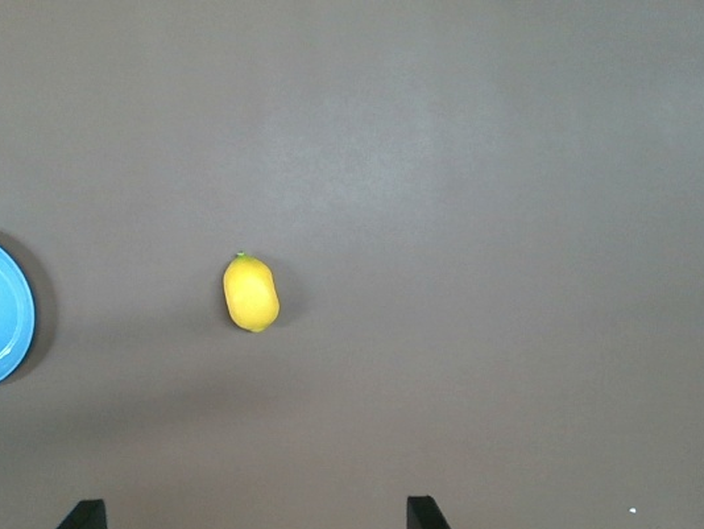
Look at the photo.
gripper aperture needed for the lemon?
A: 0.028 meters
B: 0.055 meters
Answer:
B: 0.055 meters
How far off is the lemon from whoever took this picture?
A: 0.560 meters
B: 0.324 meters
Answer:
A: 0.560 meters
Compute the real length of the lemon.
A: 0.093 meters
B: 0.287 meters
C: 0.503 meters
D: 0.163 meters
Answer:
A: 0.093 meters
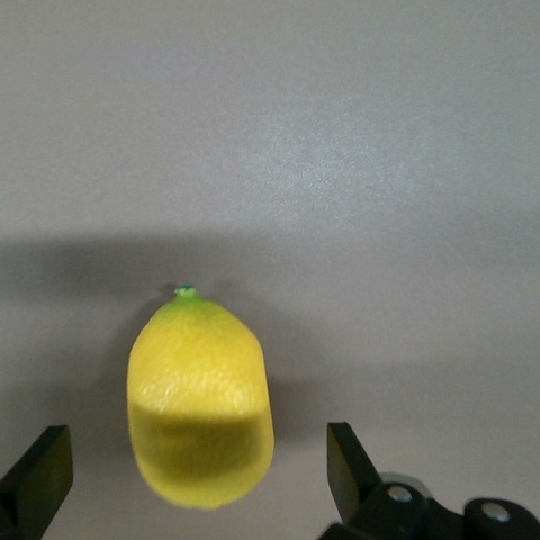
How far off is the lemon from whoever took this picture?
A: 0.153 meters
B: 0.259 meters
Answer:
A: 0.153 meters
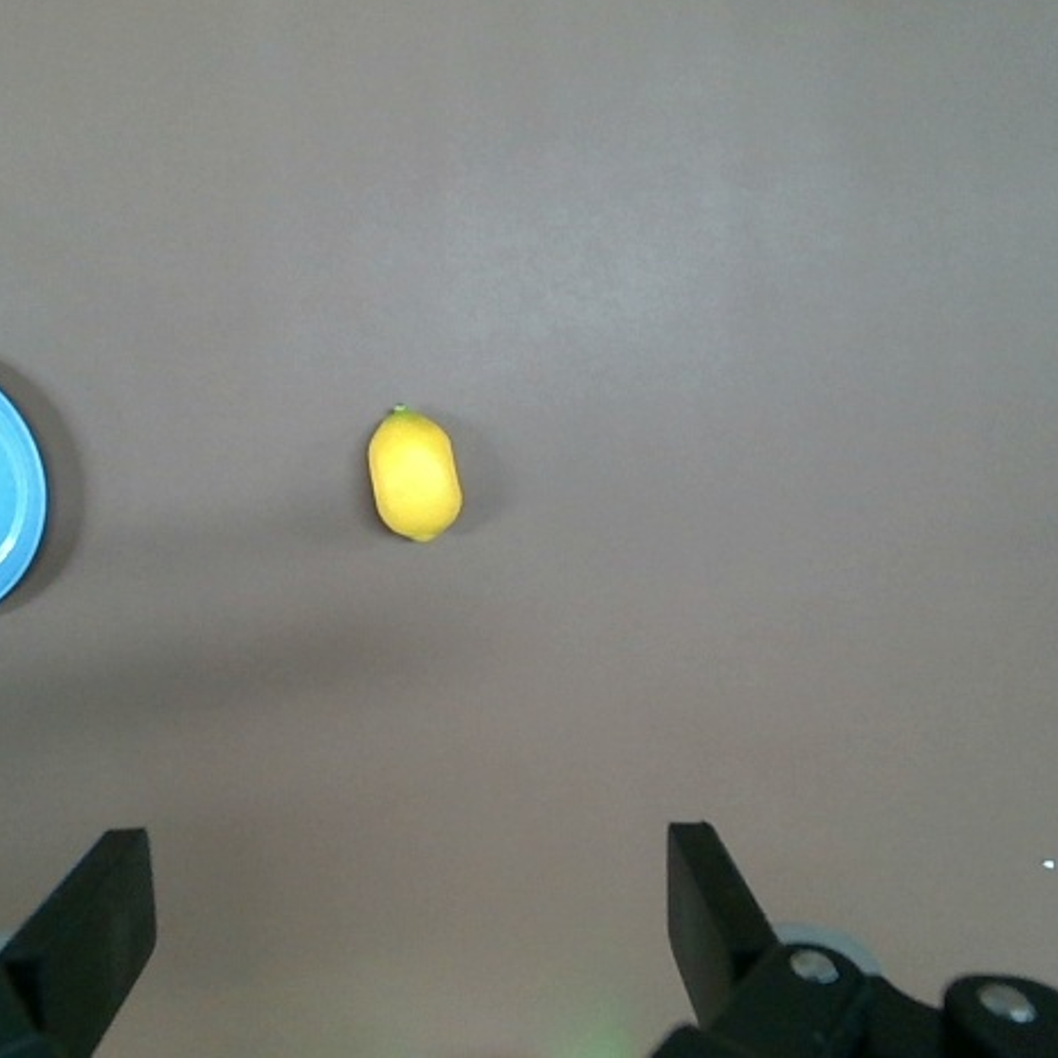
How far off is the lemon from whoever took this picture?
A: 0.570 meters
B: 0.255 meters
C: 0.381 meters
Answer:
A: 0.570 meters
